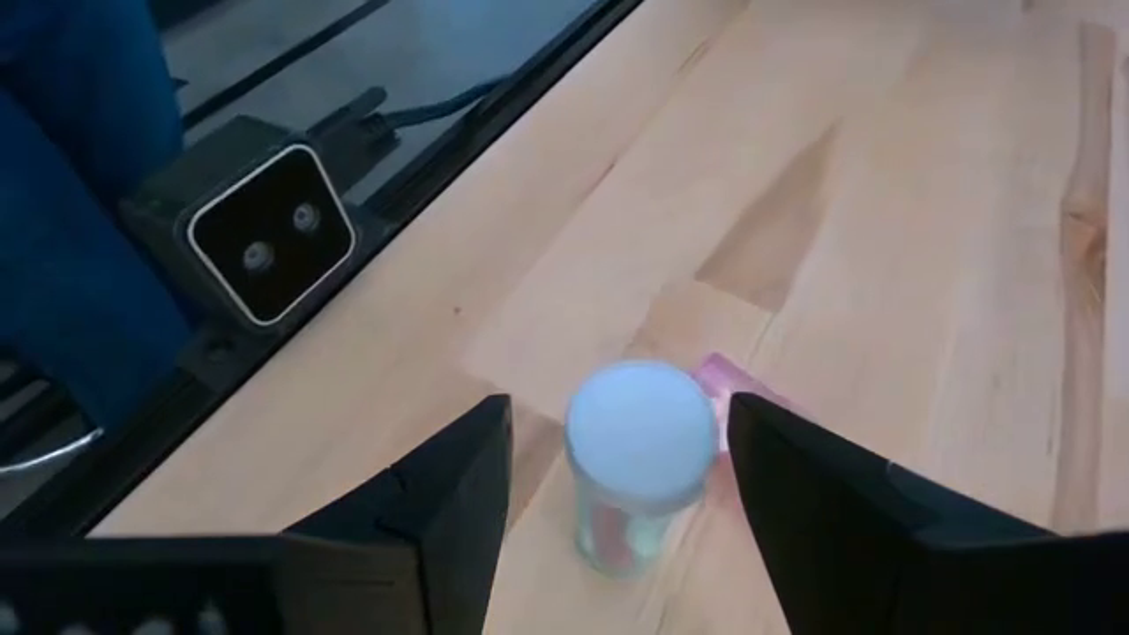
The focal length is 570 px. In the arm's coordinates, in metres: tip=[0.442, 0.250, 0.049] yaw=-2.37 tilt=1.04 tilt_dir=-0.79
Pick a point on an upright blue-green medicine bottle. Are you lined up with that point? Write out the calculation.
Upright blue-green medicine bottle: pixel (639, 463)
Going straight down, the gripper lands at: (631, 414)
Gap right in the picture ≈ -0.001 m
Gap up in the picture ≈ -0.013 m
Picture right, in the arm's axes = (cos(yaw), sin(yaw)) = (cos(-2.37), sin(-2.37)) = (-0.717, -0.697)
Picture up, in the arm's axes = (-sin(yaw), cos(yaw)) = (0.697, -0.717)
Move = gap right × picture right + gap up × picture up = -0.001 × (-0.717, -0.697) + (-0.013) × (0.697, -0.717) = (-0.008, 0.010) m
Goal = tip + move = (0.442, 0.250) + (-0.008, 0.010) = (0.434, 0.260) m
Length of the move = √((-0.008)² + 0.010²) = 0.013 m
Lined up (within 0.02 m)? 0.013 < 0.02, so yes
